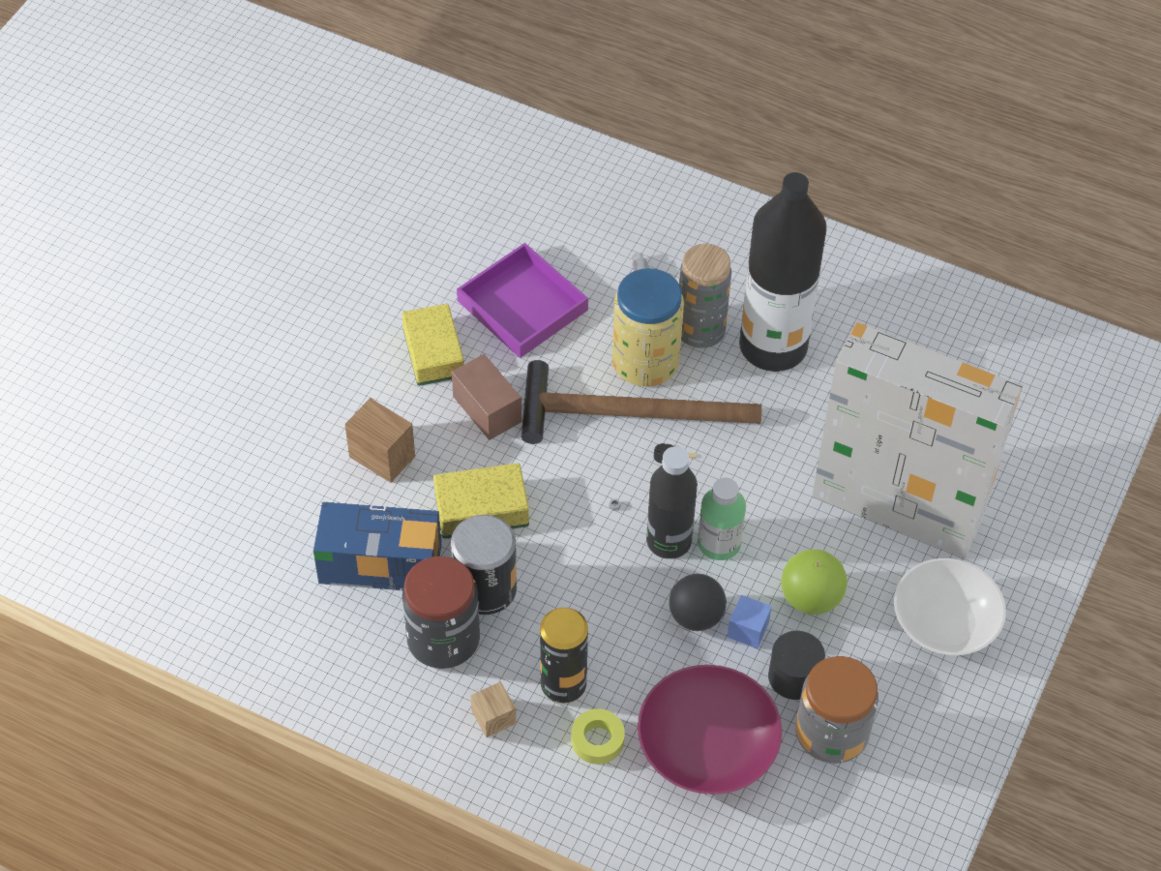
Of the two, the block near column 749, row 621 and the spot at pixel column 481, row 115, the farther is the spot at pixel column 481, row 115.
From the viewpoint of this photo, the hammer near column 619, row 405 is 2.74m away.
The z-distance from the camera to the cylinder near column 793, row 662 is 2.50m.
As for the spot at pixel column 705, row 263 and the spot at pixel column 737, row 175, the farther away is the spot at pixel column 737, row 175.
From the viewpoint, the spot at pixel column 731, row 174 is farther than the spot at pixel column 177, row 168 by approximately 1.07m.
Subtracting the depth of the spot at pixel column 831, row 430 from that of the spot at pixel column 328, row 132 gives 0.45m.
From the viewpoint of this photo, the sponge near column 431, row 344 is 2.77m away.
